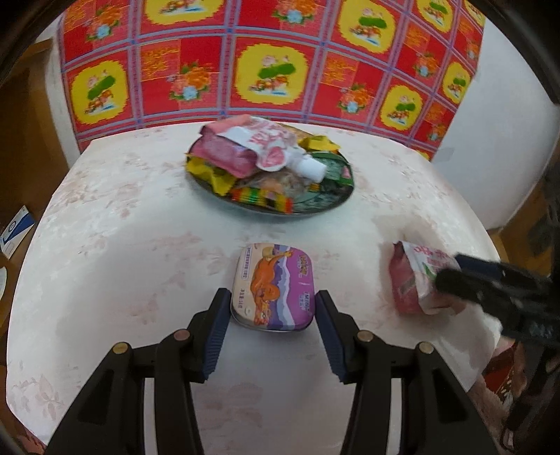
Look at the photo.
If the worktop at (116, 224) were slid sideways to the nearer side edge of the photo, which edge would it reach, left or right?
left

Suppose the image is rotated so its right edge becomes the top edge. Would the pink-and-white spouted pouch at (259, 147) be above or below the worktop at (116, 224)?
above

